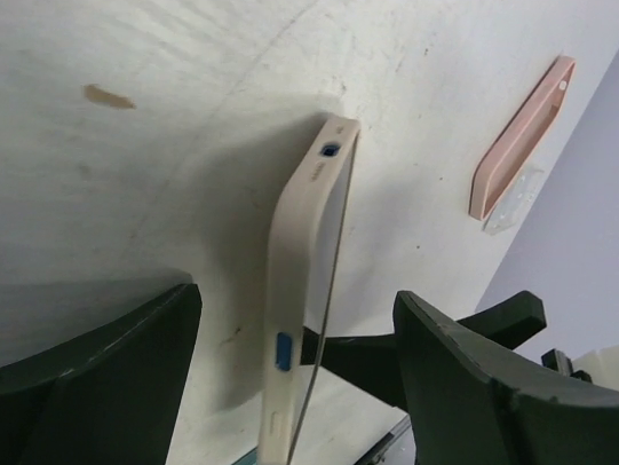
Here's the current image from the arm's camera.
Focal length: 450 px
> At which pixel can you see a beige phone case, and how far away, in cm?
295,251, 12.5 centimetres
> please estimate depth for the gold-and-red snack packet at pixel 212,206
I can't answer that: there isn't a gold-and-red snack packet in the photo.
